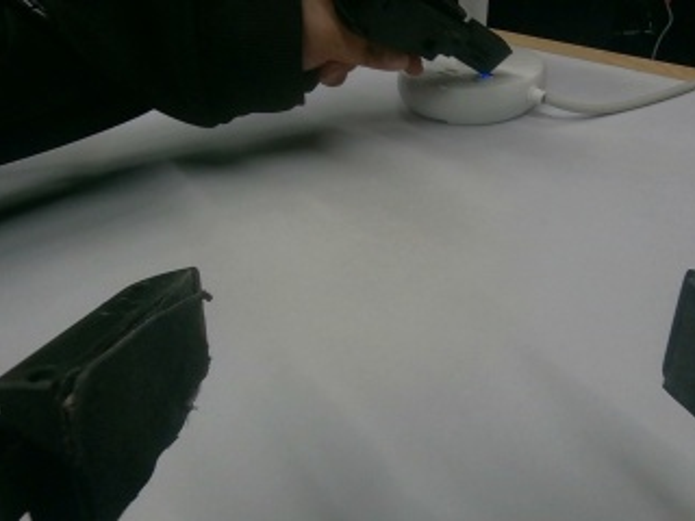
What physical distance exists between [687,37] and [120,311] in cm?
198.6

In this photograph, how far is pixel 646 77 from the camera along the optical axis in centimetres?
38.6

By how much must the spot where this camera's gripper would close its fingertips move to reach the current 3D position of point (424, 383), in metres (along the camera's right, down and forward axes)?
(0.013, 0.042, 0.074)

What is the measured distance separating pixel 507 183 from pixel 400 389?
16.3cm

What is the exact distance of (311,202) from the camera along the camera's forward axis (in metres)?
0.295

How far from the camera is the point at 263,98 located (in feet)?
1.014

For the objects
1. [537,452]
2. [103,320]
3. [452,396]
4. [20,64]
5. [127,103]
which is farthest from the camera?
[127,103]

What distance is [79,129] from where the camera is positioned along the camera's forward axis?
31.4 cm

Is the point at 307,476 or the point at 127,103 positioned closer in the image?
the point at 307,476

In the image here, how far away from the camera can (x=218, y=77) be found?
0.293 metres

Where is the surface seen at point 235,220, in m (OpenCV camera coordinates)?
(-0.066, -0.024, 0.290)

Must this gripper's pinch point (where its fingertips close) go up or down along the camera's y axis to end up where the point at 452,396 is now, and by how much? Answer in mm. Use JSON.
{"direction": "down", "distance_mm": 46}

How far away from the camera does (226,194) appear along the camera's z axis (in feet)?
1.031

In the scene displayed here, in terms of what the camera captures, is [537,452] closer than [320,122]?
Yes

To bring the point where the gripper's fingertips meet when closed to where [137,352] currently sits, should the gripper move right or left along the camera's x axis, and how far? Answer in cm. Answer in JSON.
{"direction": "left", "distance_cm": 4.8}

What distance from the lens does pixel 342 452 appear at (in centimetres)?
16.8

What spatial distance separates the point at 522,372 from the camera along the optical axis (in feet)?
0.598

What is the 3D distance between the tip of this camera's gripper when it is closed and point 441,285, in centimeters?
11.8

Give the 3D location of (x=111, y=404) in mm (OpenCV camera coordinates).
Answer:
(-31, 19, 66)

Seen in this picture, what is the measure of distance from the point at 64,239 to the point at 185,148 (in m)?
0.116

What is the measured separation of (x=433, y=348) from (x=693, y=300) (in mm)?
127

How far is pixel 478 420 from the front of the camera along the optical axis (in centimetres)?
17.0

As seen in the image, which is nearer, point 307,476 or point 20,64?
point 307,476

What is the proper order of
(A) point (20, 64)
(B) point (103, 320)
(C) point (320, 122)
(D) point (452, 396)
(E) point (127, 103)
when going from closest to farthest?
(B) point (103, 320), (D) point (452, 396), (A) point (20, 64), (E) point (127, 103), (C) point (320, 122)

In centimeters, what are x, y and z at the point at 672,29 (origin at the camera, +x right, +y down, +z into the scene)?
(110.4, -78.8, 150.7)

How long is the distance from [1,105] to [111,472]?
0.973 feet

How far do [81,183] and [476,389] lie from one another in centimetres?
31.0
